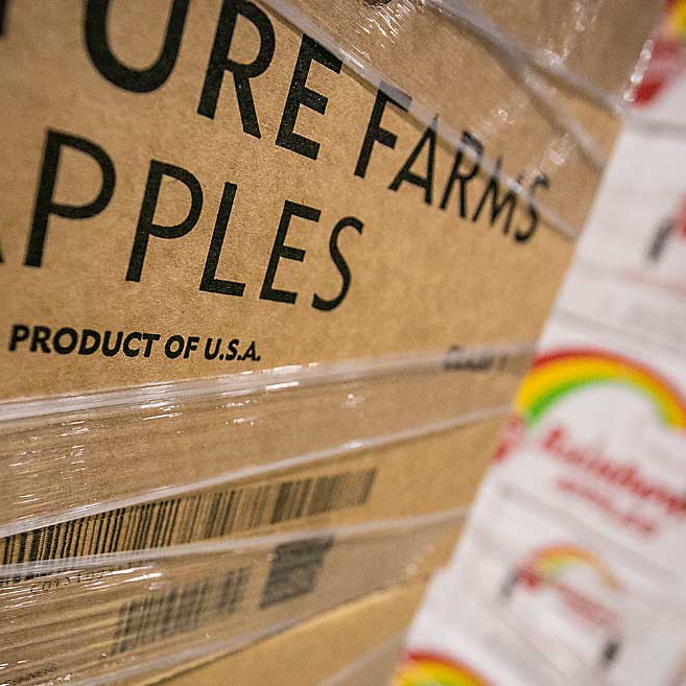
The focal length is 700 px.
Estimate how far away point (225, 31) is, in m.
0.182
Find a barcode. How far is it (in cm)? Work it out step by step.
Pixel: (190, 518)
Edges: (2, 552), (372, 483)
Size in pixels = sqrt((372 - 2)^2 + (552 - 483)^2) = 376 px
Actual size ≈ 13.0 cm
Depth = focal length * actual size / size in pixels = 700 * 13.0 / 376 = 24.2 cm
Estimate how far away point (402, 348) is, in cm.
27.8
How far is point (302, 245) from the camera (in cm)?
22.5
